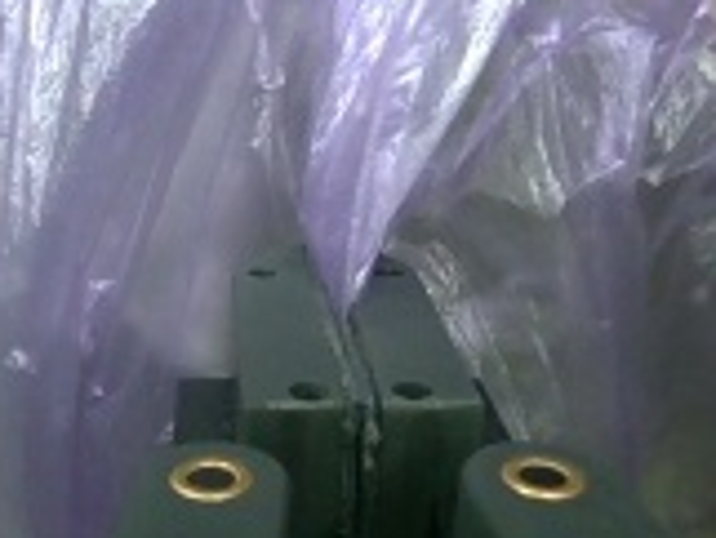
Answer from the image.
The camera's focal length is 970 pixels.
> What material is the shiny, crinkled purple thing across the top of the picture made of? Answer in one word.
Plastic
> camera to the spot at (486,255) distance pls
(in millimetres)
116
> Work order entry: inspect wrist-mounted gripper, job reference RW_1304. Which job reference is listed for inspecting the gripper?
The job reference is RW_1304.
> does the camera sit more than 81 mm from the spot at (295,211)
Yes.
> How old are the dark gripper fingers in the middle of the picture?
Can't tell from the photo.
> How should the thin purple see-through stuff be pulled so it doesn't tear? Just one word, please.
Gently
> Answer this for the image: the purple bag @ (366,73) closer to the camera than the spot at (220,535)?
No.
